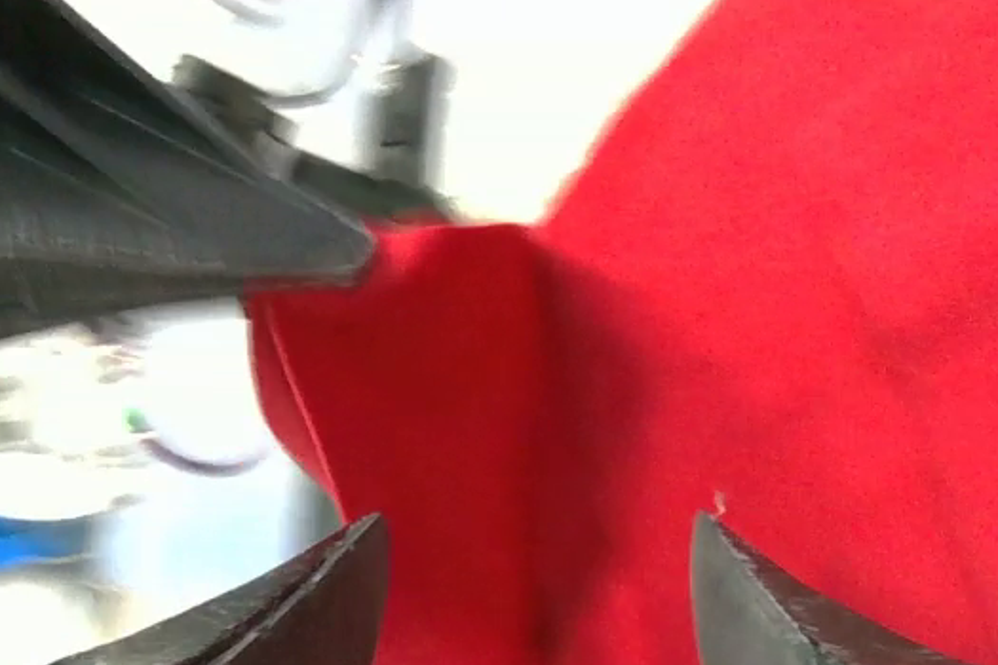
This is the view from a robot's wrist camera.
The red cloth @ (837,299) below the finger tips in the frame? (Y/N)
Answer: N
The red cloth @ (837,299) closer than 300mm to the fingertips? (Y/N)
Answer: Y
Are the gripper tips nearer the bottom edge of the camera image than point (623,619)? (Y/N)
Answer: N
